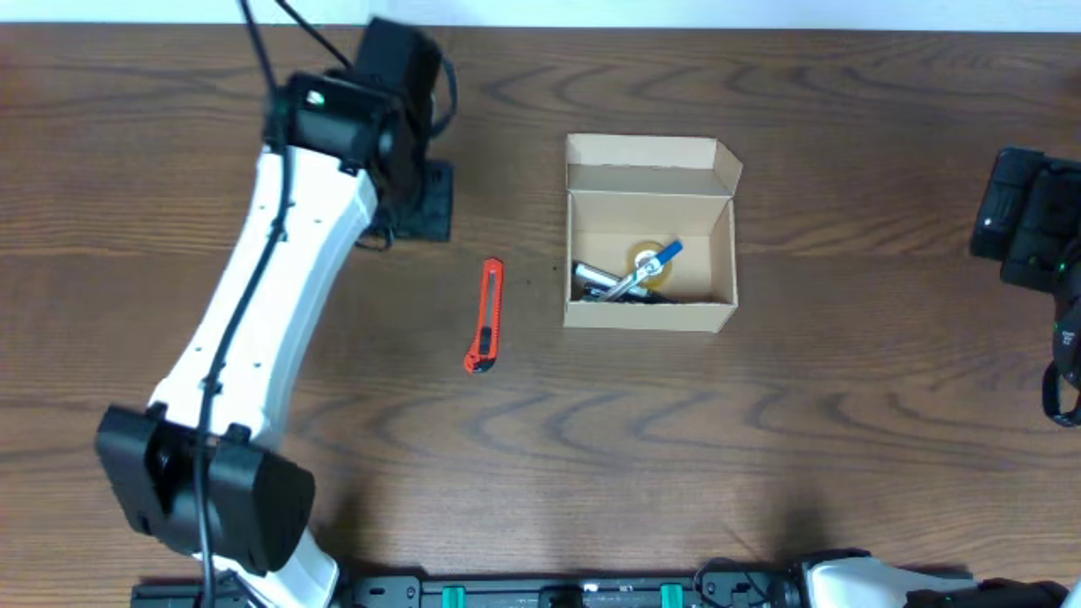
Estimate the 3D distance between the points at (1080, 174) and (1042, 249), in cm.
4.2
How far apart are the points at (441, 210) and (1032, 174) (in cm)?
42.8
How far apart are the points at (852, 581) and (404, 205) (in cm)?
46.7
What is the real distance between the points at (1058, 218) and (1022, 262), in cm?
3.0
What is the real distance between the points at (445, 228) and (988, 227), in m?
0.403
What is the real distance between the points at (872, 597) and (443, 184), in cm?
47.0
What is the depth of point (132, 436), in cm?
40.9
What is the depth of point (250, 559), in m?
0.455
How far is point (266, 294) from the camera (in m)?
0.440
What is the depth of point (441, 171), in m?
0.666
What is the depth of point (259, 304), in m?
0.438
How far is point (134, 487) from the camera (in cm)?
42.7
